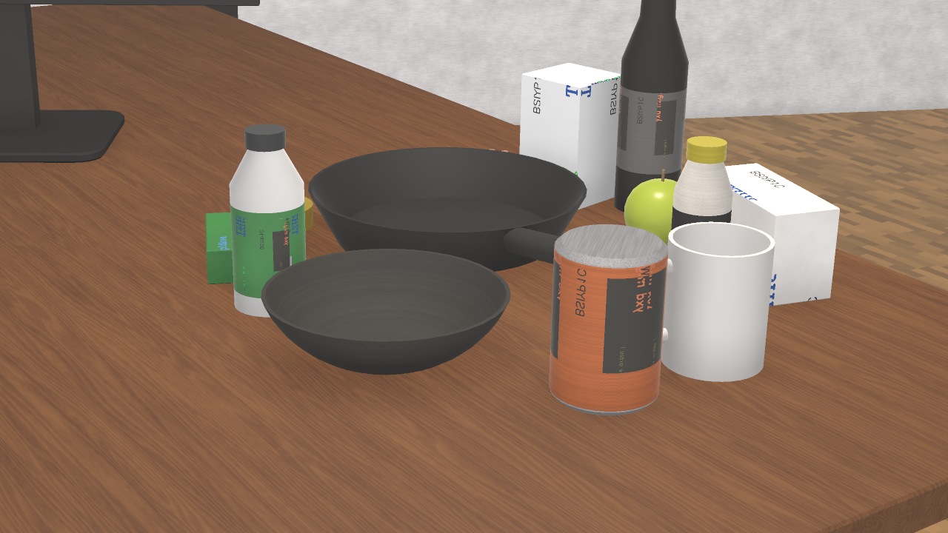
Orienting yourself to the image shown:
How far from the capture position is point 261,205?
1.091 meters

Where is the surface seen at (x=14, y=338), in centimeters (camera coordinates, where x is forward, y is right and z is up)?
(107.7, -33.2, -5.2)

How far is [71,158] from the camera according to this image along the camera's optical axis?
1.480m

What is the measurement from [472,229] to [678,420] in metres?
0.384

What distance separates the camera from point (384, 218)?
4.360 feet

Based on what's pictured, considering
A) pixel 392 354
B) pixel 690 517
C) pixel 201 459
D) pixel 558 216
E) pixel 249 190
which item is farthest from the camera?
pixel 558 216

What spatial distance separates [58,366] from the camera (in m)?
1.033

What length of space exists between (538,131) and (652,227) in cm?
17.9

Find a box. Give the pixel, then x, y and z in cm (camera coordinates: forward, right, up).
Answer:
[573,123], at (134.2, 9.0, 12.9)

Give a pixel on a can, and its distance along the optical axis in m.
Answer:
(607, 318), 0.948 m

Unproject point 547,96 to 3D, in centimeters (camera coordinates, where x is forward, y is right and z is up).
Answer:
(135.6, 6.7, 15.5)

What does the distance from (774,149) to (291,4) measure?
1372mm

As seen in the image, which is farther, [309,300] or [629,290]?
[309,300]

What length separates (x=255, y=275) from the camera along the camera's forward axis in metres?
1.111

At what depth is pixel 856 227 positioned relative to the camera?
3476 mm

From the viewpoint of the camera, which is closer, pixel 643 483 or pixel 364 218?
pixel 643 483

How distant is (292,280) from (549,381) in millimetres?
215

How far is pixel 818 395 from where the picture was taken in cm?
101.0

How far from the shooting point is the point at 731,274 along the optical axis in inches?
39.37
